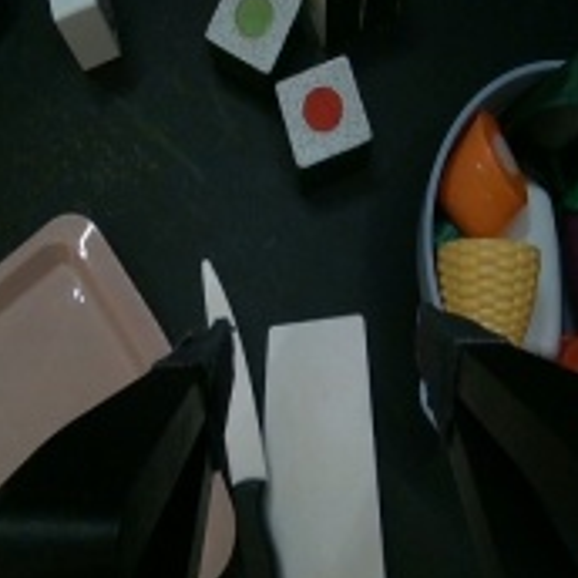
At which pixel can you see a knife, and how far away, in cm?
Answer:
(243,428), 25 cm
